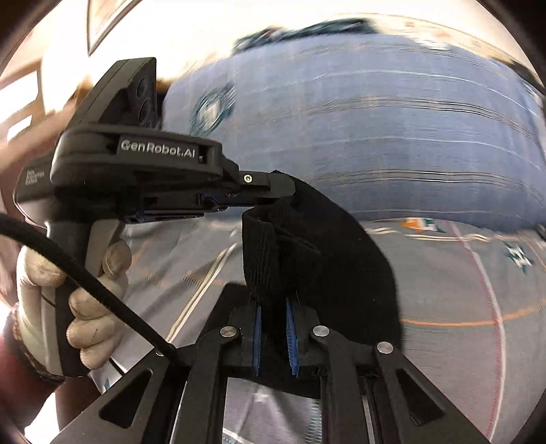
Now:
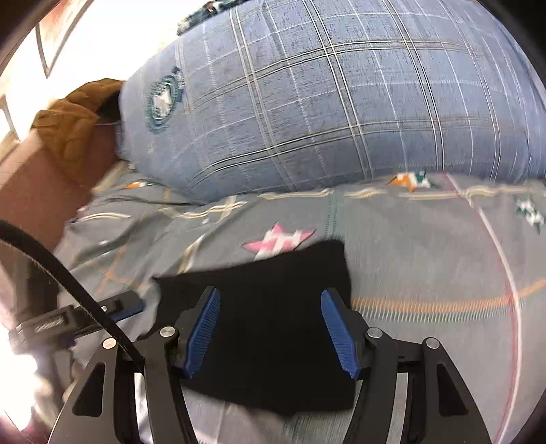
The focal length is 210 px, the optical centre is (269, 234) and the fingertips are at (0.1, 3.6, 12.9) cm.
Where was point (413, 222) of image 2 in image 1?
[418, 257]
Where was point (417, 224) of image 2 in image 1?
[421, 259]
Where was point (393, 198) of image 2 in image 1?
[404, 237]
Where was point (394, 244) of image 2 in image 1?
[403, 272]
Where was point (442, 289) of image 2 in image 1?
[437, 309]
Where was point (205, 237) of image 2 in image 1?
[235, 248]
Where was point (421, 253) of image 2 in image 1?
[423, 281]
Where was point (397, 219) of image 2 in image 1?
[405, 254]
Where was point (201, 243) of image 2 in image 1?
[232, 251]
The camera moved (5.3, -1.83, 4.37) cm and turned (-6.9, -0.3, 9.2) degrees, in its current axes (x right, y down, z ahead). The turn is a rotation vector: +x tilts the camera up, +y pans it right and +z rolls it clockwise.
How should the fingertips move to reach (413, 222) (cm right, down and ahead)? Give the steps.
In image 1: (418, 257)
Lens distortion: too large to triangulate
Estimated depth ≈ 22.8 cm
Right of the camera ≈ 18.8 cm
Down from the camera ≈ -1.6 cm
Offset = (right, down, depth) - fingertips = (18.8, -1.6, 22.8) - (0.1, 3.6, 12.9) = (18.7, -5.2, 9.9) cm
Between the fingers? no
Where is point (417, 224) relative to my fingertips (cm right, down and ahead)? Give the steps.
In image 1: (421, 259)
Lens distortion: too large to triangulate
Estimated depth ≈ 22.3 cm
Right of the camera ≈ 19.1 cm
Down from the camera ≈ -1.4 cm
Offset = (right, down, depth) - fingertips = (19.1, -1.4, 22.3) - (0.1, 3.6, 12.9) = (19.0, -5.0, 9.4) cm
Between the fingers? no
